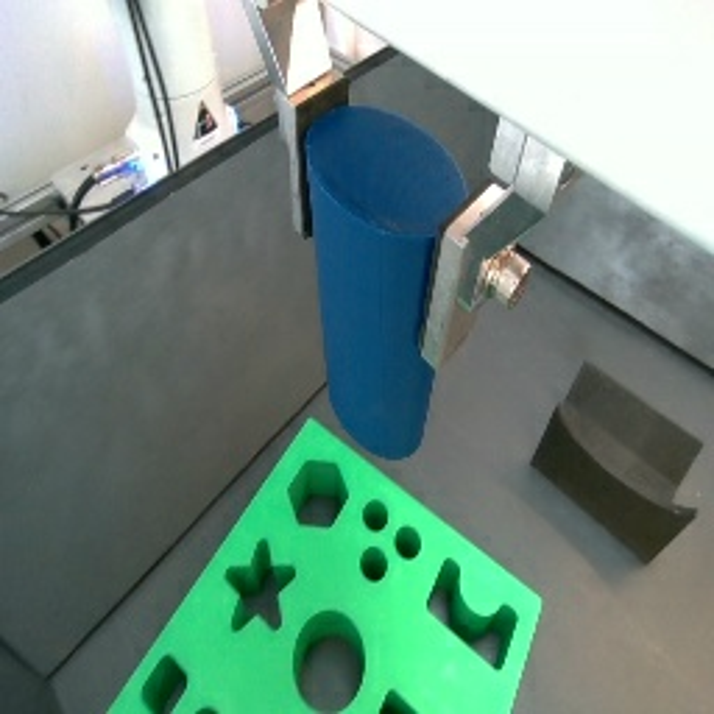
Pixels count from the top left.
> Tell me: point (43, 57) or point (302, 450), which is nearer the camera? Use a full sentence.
Looking at point (43, 57) and point (302, 450), what sits nearer the lens is point (302, 450).
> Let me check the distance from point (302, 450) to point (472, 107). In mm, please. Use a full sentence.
A straight line from point (302, 450) to point (472, 107) would be 467 millimetres long.
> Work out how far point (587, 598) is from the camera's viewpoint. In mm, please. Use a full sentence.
The distance from the camera to point (587, 598) comes out to 384 millimetres.
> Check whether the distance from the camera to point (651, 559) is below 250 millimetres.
no
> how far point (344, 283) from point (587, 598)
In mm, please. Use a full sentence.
Between point (344, 283) and point (587, 598), the distance is 373 millimetres.
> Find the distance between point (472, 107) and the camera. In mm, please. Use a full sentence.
Point (472, 107) has a depth from the camera of 633 millimetres.
